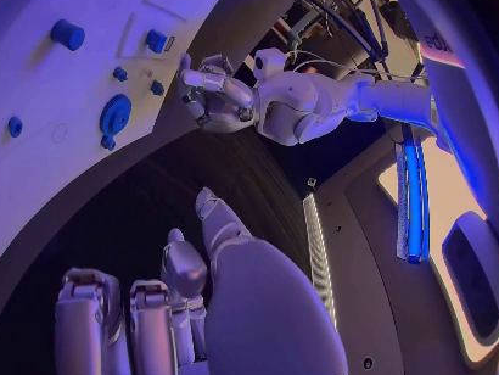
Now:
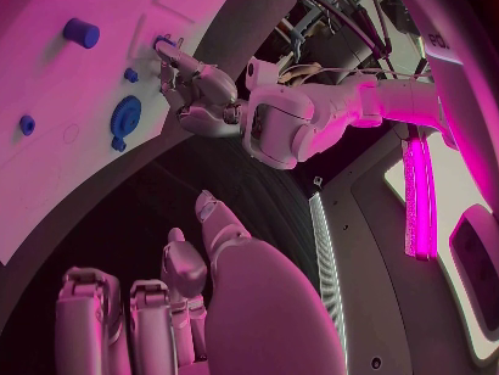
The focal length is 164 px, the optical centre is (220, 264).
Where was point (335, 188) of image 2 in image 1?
[329, 189]
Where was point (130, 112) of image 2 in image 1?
[120, 111]
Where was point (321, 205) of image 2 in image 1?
[315, 206]
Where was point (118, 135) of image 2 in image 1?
[107, 134]
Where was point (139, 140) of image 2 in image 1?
[129, 138]
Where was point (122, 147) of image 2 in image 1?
[111, 146]
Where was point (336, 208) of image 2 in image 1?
[330, 210]
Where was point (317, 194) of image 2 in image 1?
[311, 195]
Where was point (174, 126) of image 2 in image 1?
[167, 123]
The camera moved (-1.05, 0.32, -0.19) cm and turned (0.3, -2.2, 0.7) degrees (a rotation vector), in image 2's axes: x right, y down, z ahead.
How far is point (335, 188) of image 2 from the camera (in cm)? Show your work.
Match in image 1: (329, 189)
Lens distortion: too large to triangulate
Estimated depth ≈ 209.6 cm
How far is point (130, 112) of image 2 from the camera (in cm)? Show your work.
Match in image 1: (120, 111)
Lens distortion: too large to triangulate
Estimated depth ≈ 18.8 cm
